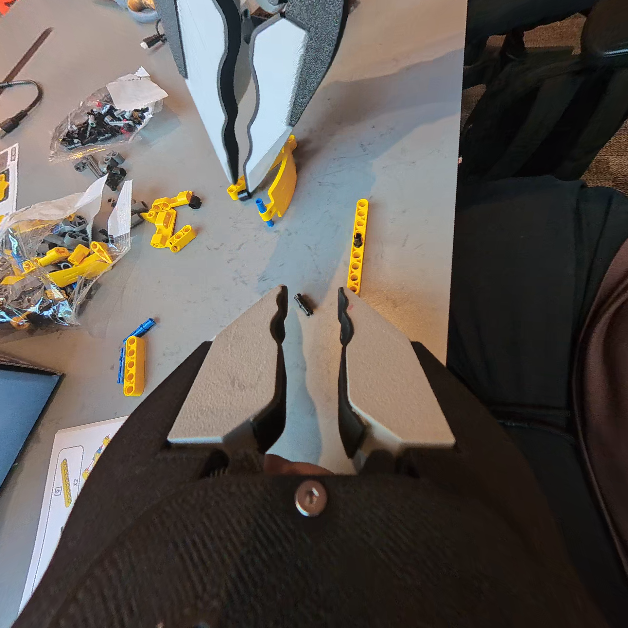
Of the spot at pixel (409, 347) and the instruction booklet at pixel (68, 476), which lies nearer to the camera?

the spot at pixel (409, 347)

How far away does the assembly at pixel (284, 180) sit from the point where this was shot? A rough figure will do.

about 19 cm

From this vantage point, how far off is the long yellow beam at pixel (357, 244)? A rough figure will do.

about 17 cm

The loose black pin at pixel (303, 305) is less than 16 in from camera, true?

yes

